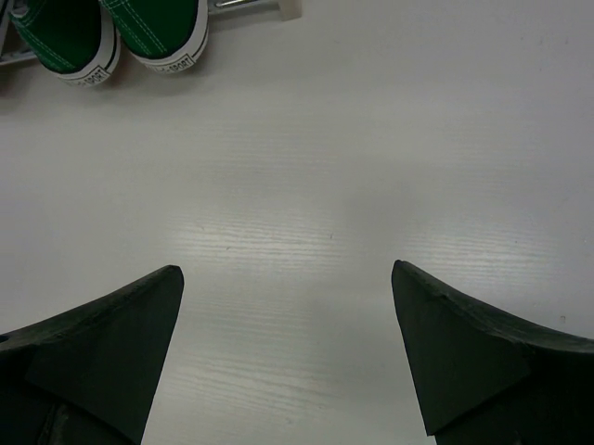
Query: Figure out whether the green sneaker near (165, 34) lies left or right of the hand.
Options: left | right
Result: left
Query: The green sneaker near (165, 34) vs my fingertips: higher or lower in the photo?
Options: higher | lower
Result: higher
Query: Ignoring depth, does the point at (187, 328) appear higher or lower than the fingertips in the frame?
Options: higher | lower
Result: lower
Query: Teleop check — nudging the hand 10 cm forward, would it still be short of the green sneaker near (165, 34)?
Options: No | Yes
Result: Yes
